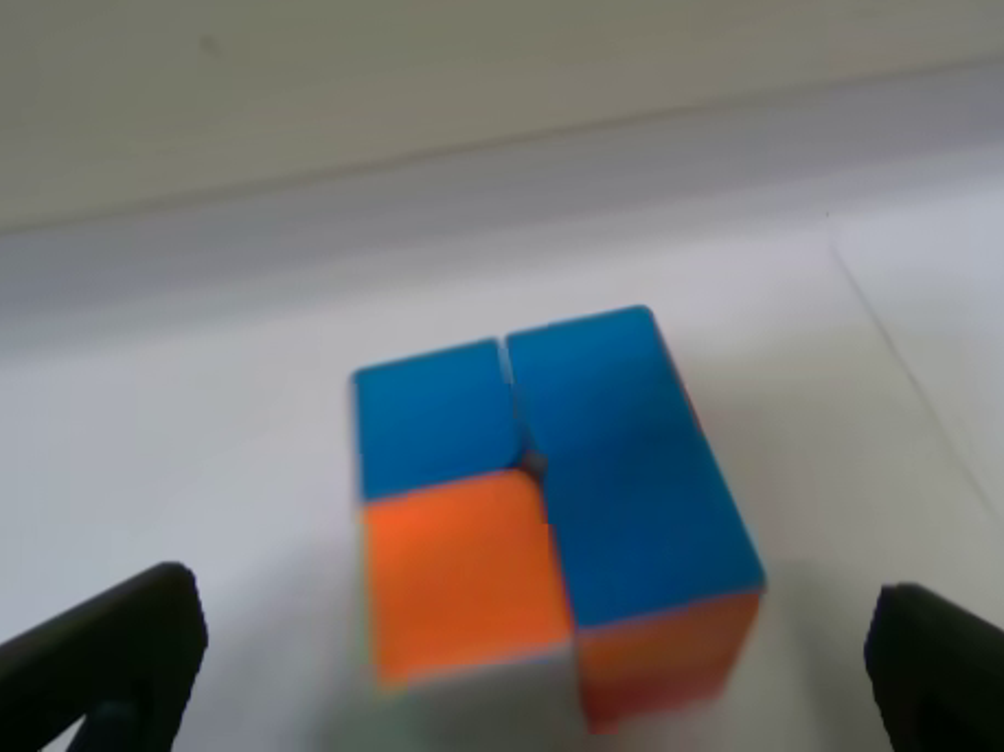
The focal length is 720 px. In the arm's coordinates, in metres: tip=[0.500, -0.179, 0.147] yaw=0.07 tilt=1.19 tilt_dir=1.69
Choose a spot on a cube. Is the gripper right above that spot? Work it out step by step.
Cube: at (549, 500)
Where the gripper would land: (546, 584)
Error right in the picture ≈ 0.000 m
Error up in the picture ≈ 0.011 m
Picture right, in the arm's axes = (cos(yaw), sin(yaw)) = (cos(0.07), sin(0.07)) = (0.998, 0.070)
Picture up, in the arm's axes = (-sin(yaw), cos(yaw)) = (-0.070, 0.998)
Move = error right · picture right + error up · picture up = 0.000 · (0.998, 0.070) + 0.011 · (-0.070, 0.998) = (-0.001, 0.011) m
Goal = tip + move = (0.500, -0.179) + (-0.001, 0.011) = (0.499, -0.168) m
Length of the move = √((-0.001)² + 0.011²) = 0.011 m
Lined up (within 0.02 m)? 0.011 < 0.02, so yes
